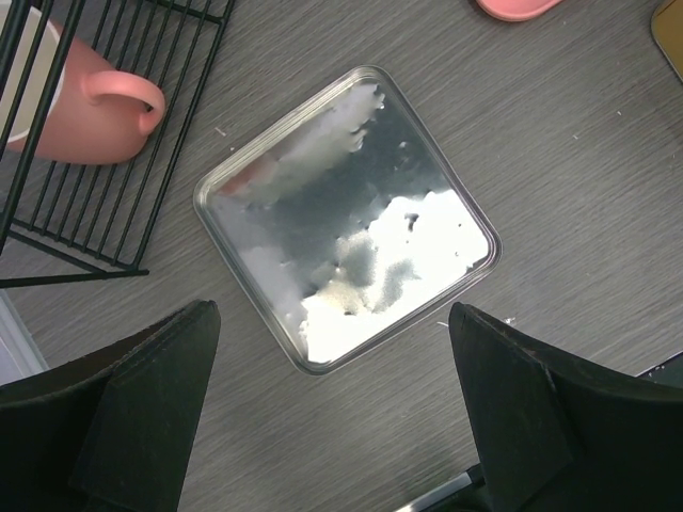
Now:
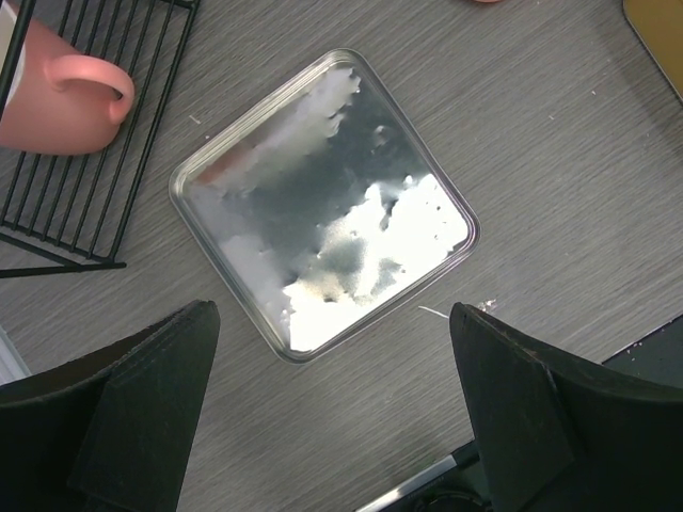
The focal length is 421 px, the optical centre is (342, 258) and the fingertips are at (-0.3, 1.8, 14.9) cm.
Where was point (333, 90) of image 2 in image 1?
[358, 106]
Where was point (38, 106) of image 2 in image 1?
[74, 118]
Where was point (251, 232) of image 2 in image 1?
[272, 243]
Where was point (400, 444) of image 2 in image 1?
[415, 459]
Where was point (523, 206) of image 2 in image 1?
[545, 225]
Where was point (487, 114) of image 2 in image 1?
[510, 133]
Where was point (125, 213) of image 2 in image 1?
[150, 222]
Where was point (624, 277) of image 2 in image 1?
[647, 299]
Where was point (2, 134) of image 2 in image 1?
[39, 145]
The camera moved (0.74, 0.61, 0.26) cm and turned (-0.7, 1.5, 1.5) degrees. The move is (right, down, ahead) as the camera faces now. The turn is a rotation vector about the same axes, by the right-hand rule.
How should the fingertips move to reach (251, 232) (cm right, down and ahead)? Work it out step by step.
Match in image 1: (272, 243)
Lens distortion: small
Corrected for the turn = (272, 243) rotated by (0.7, -1.5, -1.5) degrees = (260, 240)
Disparity in x = 260 - 251 = 9 px, too small to triangulate
Depth ≈ 33.3 cm
Right of the camera = (x - centre x) × depth / focal length = (251 - 342) × 33.3 / 421 = -7.2 cm
Down from the camera = (y - centre y) × depth / focal length = (232 - 258) × 33.3 / 421 = -2.1 cm
Offset = (right, down, depth) - fingertips = (-7.2, -2.1, 33.3) - (-0.3, 1.8, 14.9) = (-6.9, -3.9, 18.4) cm
Between the fingers? no
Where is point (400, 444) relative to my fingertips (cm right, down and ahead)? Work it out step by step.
Match in image 1: (415, 459)
Lens distortion: small
Corrected for the turn = (415, 459) rotated by (0.7, -1.5, -1.5) degrees = (408, 450)
Disparity in x = 408 - 400 = 8 px, too small to triangulate
Depth ≈ 32.8 cm
Right of the camera = (x - centre x) × depth / focal length = (400 - 342) × 32.8 / 421 = 4.5 cm
Down from the camera = (y - centre y) × depth / focal length = (444 - 258) × 32.8 / 421 = 14.5 cm
Offset = (right, down, depth) - fingertips = (4.5, 14.5, 32.8) - (-0.3, 1.8, 14.9) = (4.8, 12.7, 17.9) cm
Between the fingers? no
